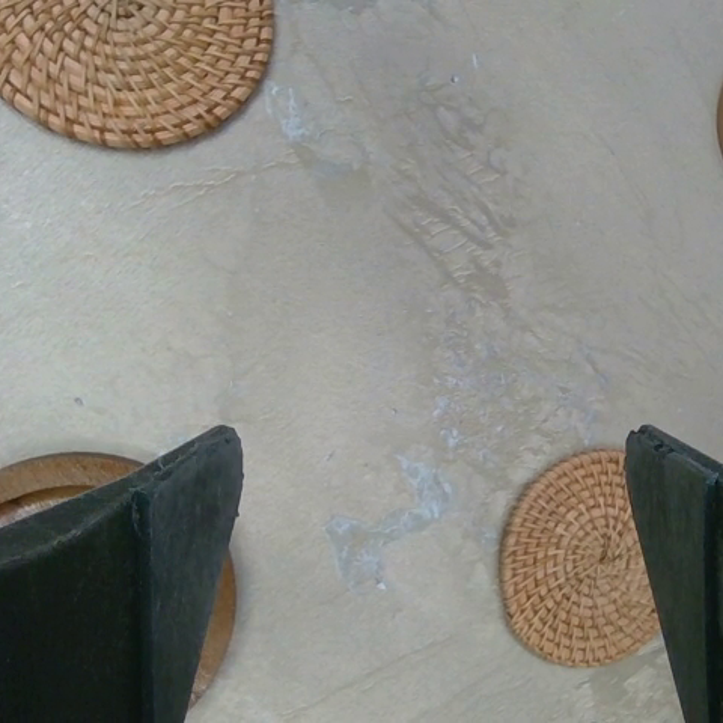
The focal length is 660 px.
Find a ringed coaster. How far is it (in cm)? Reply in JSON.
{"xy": [30, 485], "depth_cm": 21.8}
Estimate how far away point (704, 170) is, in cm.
31.4
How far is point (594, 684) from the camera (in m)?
0.303
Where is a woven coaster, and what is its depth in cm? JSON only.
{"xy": [571, 564], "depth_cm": 29.0}
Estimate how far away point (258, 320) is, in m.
0.250
